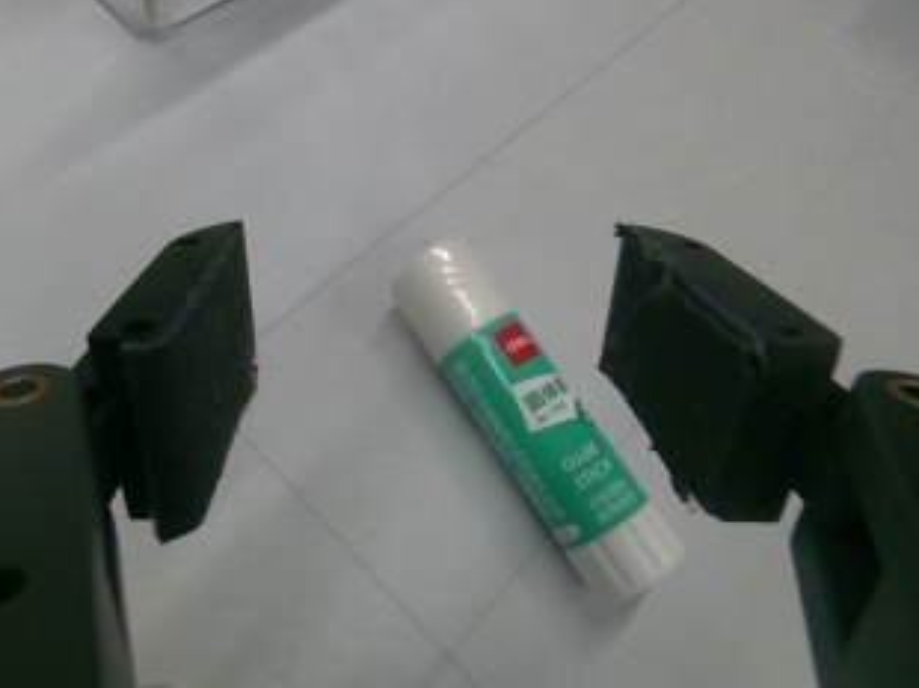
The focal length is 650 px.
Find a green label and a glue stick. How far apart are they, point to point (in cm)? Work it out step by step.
Green label: pixel (573, 475), depth ~ 15.1 cm
Glue stick: pixel (612, 532), depth ~ 14.9 cm
Offset across the image ~ 1.5 cm
Depth offset = 15.1 - 14.9 = 0.2 cm
Distance = sqrt(offset across the image**2 + depth offset**2) = sqrt(1.5**2 + 0.2**2) = 1.5 cm
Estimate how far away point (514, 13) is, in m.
0.248
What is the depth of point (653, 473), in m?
0.180
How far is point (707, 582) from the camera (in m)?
0.170
